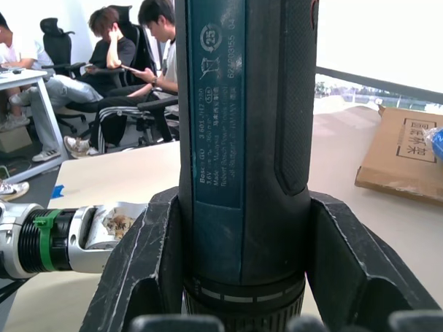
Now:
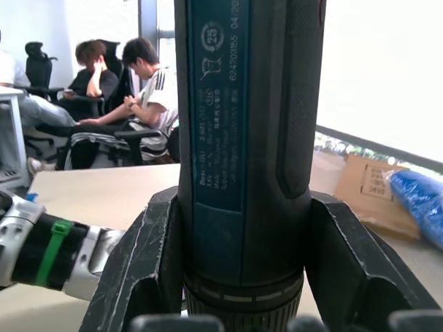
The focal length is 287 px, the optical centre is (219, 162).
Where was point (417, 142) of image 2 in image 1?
out of view
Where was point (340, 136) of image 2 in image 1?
[374, 83]
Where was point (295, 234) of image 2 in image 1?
on the gripper
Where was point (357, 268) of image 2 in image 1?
on the gripper
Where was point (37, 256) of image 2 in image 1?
moved
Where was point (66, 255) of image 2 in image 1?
moved
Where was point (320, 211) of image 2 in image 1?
on the gripper
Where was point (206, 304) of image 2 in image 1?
on the gripper
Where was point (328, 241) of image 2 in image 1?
on the gripper
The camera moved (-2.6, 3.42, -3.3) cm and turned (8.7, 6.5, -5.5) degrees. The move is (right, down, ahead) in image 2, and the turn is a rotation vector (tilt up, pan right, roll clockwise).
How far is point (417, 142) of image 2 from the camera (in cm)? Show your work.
Match in image 1: out of view, so can't triangulate
Depth: about 74.3 cm
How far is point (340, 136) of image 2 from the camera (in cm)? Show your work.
Match in image 1: (374, 83)
Lens distortion: small
Corrected for the turn = (374, 83) rotated by (-8.7, -6.5, 5.5) degrees = (335, 144)
Shift in y = 144 - 136 = 8 px, too small to triangulate
Depth: about 89.5 cm
